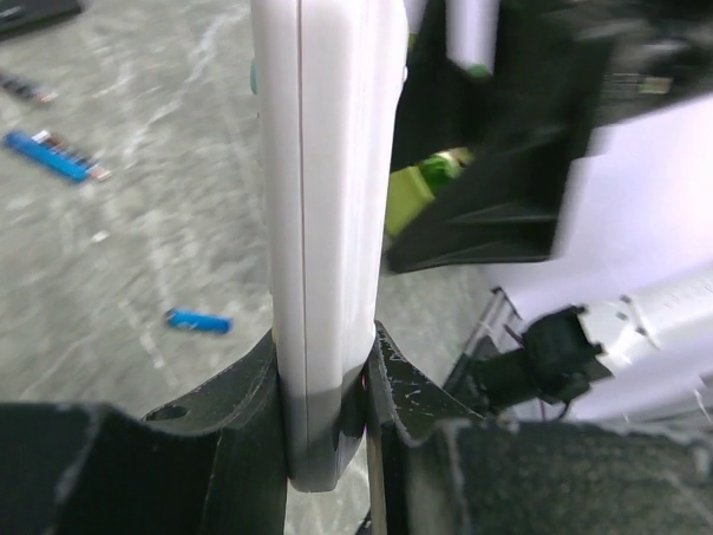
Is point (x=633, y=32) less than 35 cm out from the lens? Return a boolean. True
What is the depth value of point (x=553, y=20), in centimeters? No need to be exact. 16
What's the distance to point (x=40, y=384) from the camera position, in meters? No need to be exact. 0.22
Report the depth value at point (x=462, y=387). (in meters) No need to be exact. 0.53
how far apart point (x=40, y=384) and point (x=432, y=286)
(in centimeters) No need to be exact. 47
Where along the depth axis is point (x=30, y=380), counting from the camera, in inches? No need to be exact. 8
